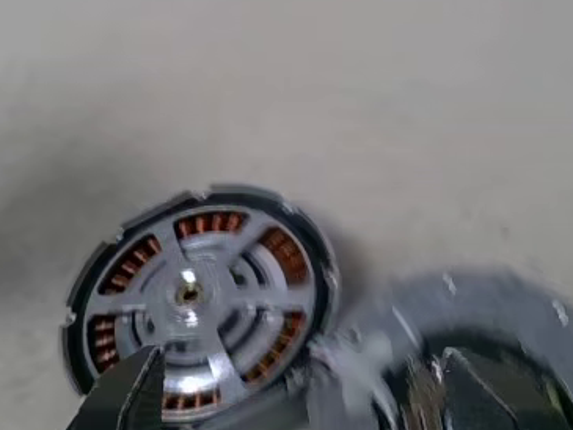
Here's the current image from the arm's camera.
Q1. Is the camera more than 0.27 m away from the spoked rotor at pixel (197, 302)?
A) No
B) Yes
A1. A) No

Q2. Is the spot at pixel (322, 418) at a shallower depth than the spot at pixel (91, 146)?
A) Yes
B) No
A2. A) Yes

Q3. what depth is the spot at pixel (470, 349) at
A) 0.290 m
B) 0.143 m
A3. B) 0.143 m

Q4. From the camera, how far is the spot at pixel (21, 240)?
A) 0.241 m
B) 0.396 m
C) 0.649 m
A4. A) 0.241 m

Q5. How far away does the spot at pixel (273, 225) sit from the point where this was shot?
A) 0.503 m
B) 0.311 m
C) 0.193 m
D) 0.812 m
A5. C) 0.193 m

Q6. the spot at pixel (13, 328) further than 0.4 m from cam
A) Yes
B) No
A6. B) No

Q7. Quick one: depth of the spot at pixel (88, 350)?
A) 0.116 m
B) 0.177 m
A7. B) 0.177 m

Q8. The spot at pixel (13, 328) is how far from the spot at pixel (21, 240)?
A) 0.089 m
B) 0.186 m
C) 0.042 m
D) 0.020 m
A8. C) 0.042 m

